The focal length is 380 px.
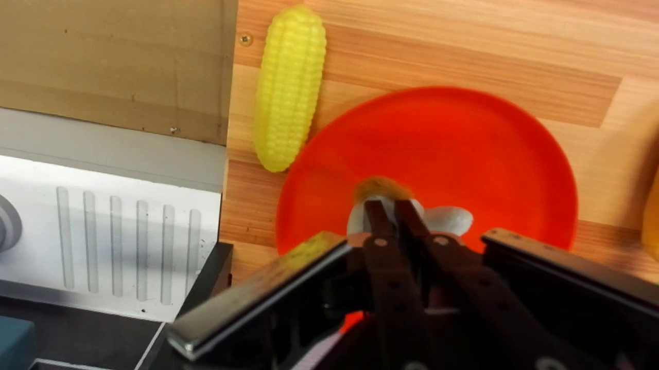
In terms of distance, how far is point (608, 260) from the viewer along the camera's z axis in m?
0.27

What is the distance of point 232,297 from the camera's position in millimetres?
99

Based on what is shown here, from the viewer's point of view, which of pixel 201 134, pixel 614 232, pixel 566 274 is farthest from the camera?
pixel 201 134

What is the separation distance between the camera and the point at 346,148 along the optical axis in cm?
23.0

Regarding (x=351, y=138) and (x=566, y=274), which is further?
(x=351, y=138)

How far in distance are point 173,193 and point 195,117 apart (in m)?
0.11

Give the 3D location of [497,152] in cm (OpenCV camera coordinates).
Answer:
(10.4, -2.1, 23.4)

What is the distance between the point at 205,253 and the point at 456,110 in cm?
19.5

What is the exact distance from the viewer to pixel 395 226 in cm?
15.0

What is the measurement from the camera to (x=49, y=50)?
1.049ft

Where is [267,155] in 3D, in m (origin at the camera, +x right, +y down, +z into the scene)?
(-0.035, -0.017, 0.216)

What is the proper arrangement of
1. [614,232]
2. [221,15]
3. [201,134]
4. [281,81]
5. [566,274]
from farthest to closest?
[201,134]
[221,15]
[614,232]
[281,81]
[566,274]

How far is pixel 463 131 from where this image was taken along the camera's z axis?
229mm

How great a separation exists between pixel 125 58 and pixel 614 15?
350 millimetres

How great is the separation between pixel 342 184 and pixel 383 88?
6.4 centimetres

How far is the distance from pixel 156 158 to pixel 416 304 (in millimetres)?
259

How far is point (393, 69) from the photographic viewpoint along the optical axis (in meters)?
0.23

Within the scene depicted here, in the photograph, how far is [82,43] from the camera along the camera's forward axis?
0.32 m

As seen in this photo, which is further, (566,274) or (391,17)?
(391,17)

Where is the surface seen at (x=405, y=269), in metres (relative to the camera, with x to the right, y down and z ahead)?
(0.021, 0.023, 0.106)

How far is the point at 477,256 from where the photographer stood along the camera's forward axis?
12.3 centimetres

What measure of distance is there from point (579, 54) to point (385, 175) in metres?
0.13

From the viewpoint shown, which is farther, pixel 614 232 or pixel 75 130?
pixel 75 130
